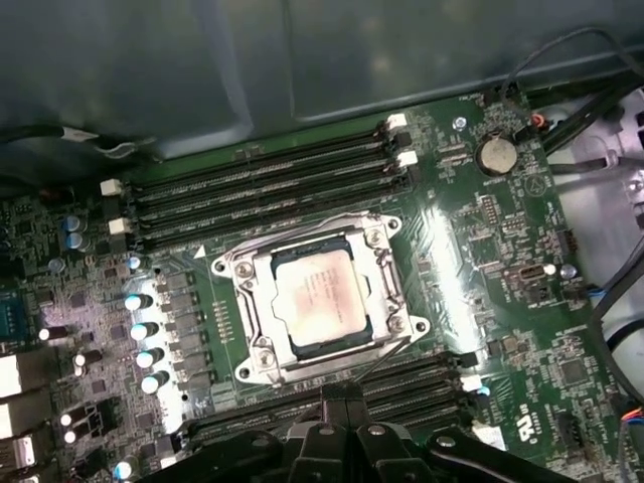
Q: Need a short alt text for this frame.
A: Gripper over a green computer motherboard
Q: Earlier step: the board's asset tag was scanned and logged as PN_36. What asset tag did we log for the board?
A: The board's asset tag was logged as PN_36.
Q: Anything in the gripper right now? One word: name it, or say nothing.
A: Nothing
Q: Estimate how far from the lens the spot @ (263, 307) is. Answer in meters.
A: roughly 0.20 m
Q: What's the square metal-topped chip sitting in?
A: The CPU socket in the board's centre
